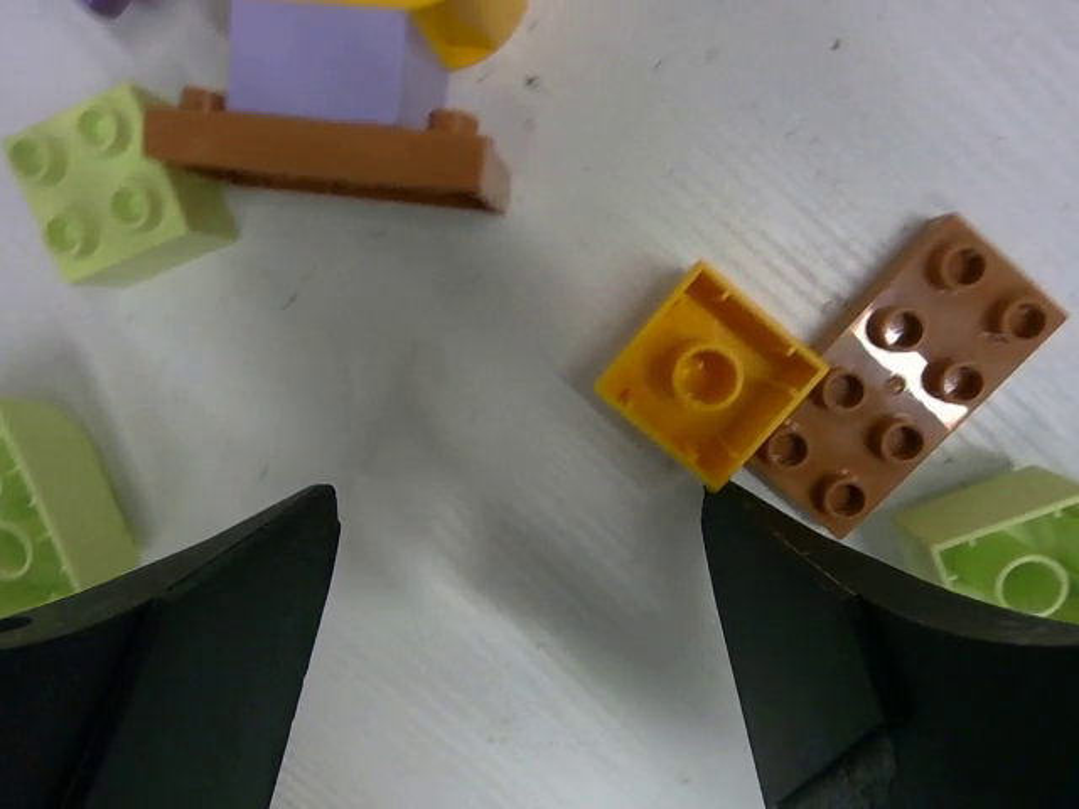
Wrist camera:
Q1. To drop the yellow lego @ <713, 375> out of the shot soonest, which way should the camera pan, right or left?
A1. Left.

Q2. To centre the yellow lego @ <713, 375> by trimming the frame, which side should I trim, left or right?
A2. Left.

